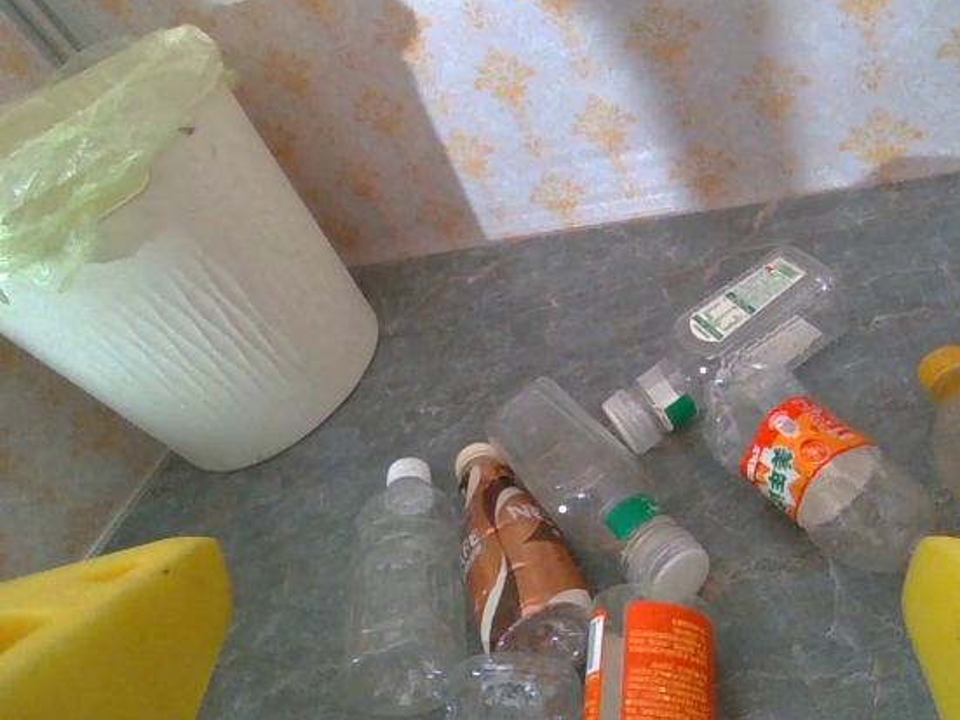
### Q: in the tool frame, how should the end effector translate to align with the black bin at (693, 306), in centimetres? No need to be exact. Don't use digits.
no black bin in this image

### From the tips of the fingers, how far is it to the orange-labelled bottle at (654, 668), in centimetres? No need to be exact. Don't use digits.
twenty-three centimetres

